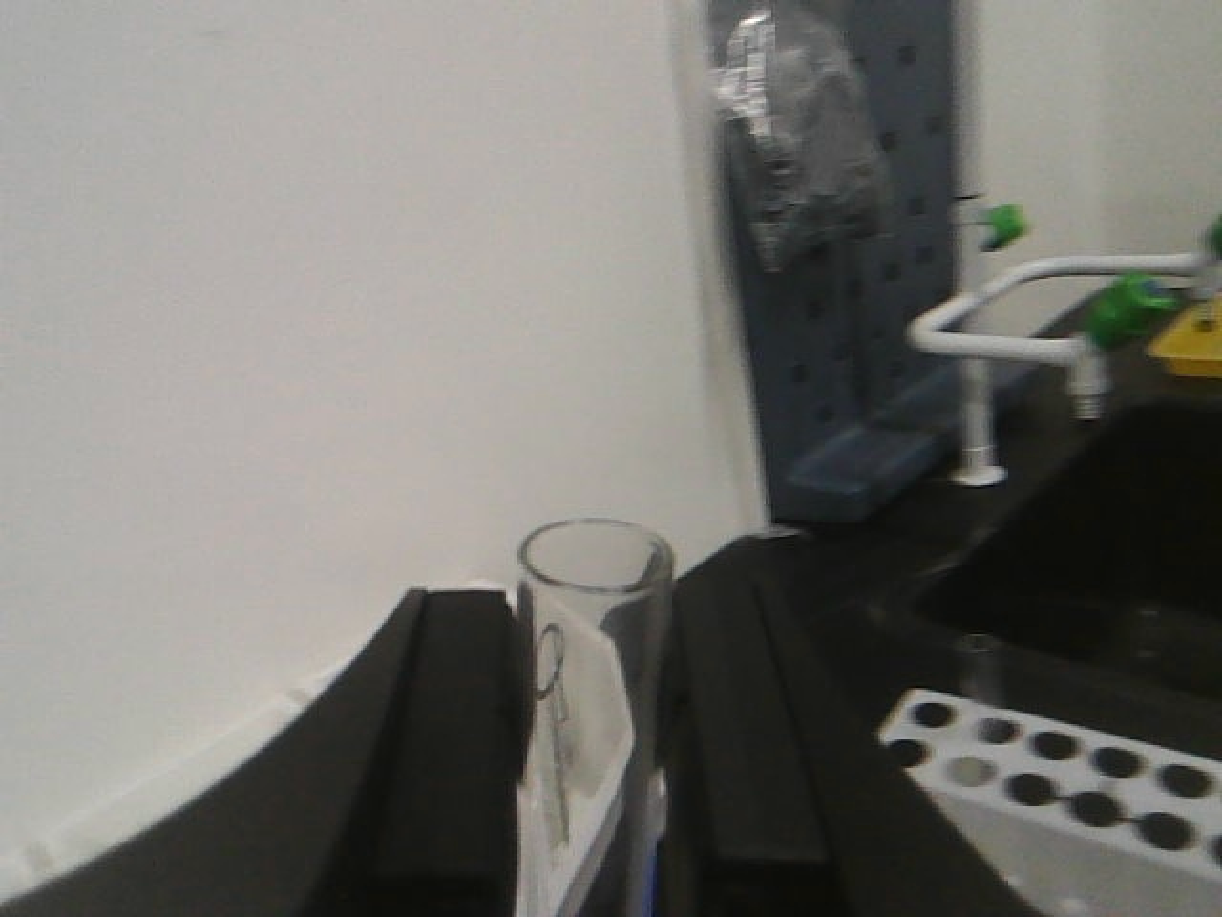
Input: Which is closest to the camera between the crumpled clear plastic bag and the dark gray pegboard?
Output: crumpled clear plastic bag
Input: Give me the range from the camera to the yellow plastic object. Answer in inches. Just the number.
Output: 44.5
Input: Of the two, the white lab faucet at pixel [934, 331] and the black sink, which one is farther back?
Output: black sink
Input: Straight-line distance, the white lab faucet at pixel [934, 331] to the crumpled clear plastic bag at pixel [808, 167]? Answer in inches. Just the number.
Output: 7.3
